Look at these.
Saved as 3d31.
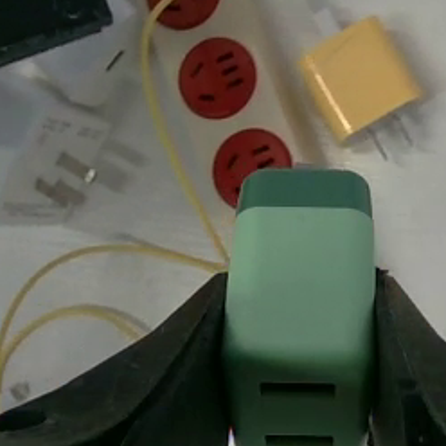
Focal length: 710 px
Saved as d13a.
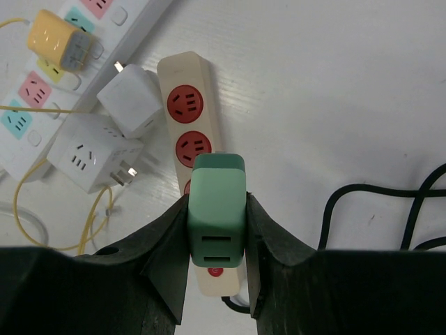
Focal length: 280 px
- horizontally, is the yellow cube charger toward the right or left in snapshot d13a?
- Left.
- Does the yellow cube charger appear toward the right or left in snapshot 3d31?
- Right.
